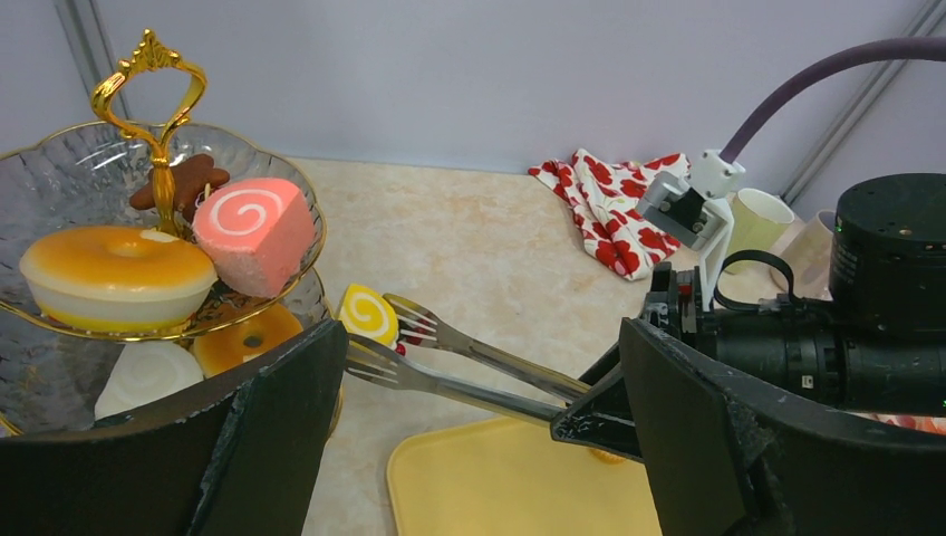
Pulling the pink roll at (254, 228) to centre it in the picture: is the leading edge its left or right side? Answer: right
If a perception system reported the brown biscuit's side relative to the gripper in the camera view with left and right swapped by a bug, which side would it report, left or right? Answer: right
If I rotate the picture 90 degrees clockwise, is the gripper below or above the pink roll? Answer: below
